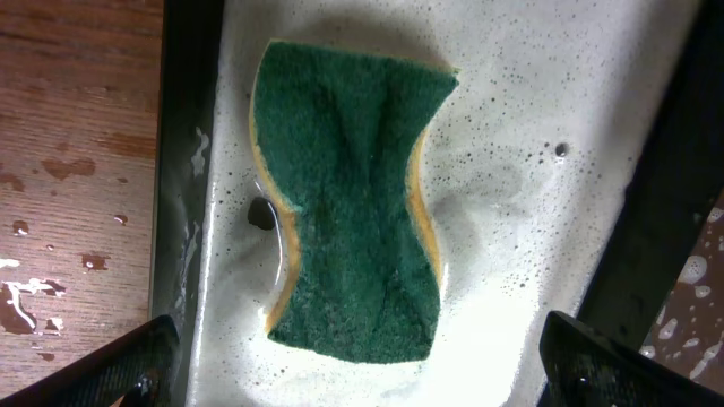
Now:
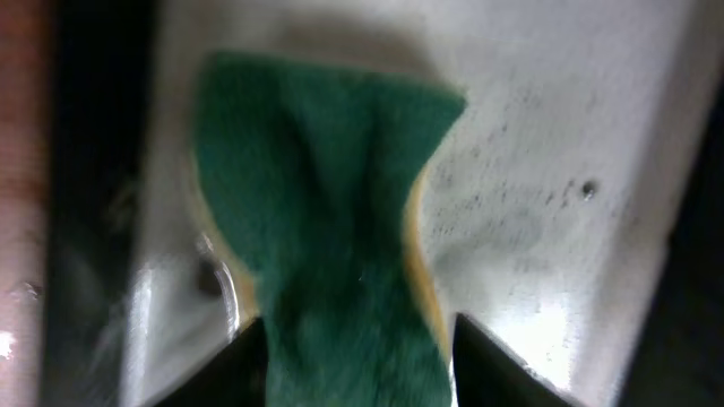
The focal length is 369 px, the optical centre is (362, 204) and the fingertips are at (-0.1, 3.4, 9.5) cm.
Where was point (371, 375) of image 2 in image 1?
[381, 284]
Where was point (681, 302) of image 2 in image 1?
[633, 243]
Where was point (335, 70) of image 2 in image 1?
[360, 56]
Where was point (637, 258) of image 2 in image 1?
[599, 206]
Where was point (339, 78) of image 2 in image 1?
[363, 62]
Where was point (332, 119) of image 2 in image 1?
[357, 93]
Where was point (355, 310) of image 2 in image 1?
[370, 234]
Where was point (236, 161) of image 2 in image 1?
[287, 123]
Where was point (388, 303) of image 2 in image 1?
[394, 229]
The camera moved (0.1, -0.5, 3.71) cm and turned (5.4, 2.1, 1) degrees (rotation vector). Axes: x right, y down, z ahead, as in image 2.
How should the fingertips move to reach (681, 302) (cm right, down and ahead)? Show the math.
In image 1: (633, 243)
Lens distortion: small
Without the rotation = (633, 243) rotated by (-5.4, -2.1, -1) degrees = (617, 273)
Shift in x = 617 - 681 = -64 px
Pixels from centre = 617 - 362 = 255 px
Depth = (focal length * move right - pixels from centre * move ahead) / shift = (369 * 0.1 - 255 * 3.71) / (-64) = (36.9 - 946.05) / (-64) = -909.15 / (-64) = 14.2 cm
Right of the camera ~ 12.5 cm
Down from the camera ~ 3.8 cm
From the fingertips = (right, down, depth) - fingertips = (12.5, 3.8, 14.2) - (-0.1, 3.4, 9.5) = (12.6, 0.4, 4.7) cm
Would closing now pinch that exact spot? no
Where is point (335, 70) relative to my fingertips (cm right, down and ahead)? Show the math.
In image 1: (360, 56)
Lens distortion: small
Without the rotation = (360, 56) rotated by (-5.4, -2.1, -1) degrees = (345, 95)
Shift in y = 95 - 70 = 25 px
Pixels from centre = 95 - 204 = -109 px
Depth = (focal length * move down - pixels from centre * move ahead) / shift = (369 * (-0.5) - (-109) * 3.71) / 25 = (-184.5 - (-404.39)) / 25 = 219.89 / 25 = 8.8 cm
Right of the camera = (x - centre x) * depth / focal length = (335 - 362) * 8.8 / 369 = -0.6 cm
Down from the camera = (y - centre y) * depth / focal length = (70 - 204) * 8.8 / 369 = -3.2 cm
From the fingertips = (right, down, depth) - fingertips = (-0.6, -3.2, 8.8) - (-0.1, 3.4, 9.5) = (-0.5, -6.6, -0.7) cm
Would closing now pinch that exact spot? no
